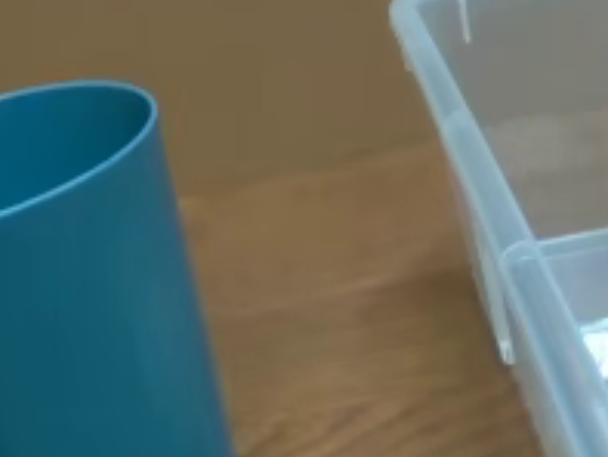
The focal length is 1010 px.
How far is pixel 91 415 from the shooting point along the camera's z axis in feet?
0.801

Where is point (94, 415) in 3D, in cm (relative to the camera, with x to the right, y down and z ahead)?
(-5.1, 4.6, 24.5)

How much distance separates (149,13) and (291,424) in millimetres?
278

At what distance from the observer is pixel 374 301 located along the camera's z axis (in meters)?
0.467

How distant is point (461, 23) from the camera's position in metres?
0.401

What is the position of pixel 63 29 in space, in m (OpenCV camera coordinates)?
(-0.135, -0.112, 0.576)

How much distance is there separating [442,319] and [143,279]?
225 mm

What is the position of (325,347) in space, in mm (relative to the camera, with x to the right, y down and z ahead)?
(10, 53, 442)

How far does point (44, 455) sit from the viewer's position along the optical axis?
0.808ft

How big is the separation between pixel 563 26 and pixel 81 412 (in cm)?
26.3

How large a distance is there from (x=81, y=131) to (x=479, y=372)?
0.197m

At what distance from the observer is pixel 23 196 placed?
295 mm

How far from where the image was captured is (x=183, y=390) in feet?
0.863

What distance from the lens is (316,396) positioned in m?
0.413

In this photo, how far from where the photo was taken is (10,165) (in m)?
0.293

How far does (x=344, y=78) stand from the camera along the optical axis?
0.601 m
